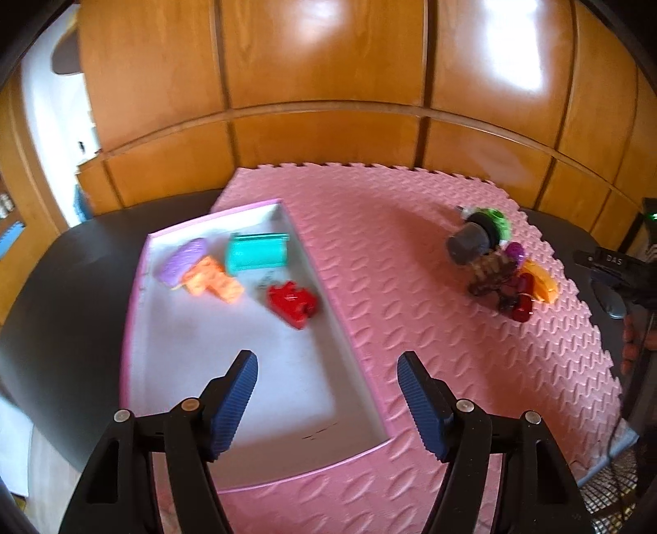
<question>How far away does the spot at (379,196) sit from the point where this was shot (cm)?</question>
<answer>37.5 cm</answer>
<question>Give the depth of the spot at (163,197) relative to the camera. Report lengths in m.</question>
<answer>0.502 m</answer>
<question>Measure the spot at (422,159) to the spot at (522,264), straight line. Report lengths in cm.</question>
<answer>31.7 cm</answer>
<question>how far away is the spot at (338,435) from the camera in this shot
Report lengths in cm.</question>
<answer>15.8 cm</answer>
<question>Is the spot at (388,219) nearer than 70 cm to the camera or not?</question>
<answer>Yes</answer>
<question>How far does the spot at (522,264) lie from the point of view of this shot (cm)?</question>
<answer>24.7 cm</answer>
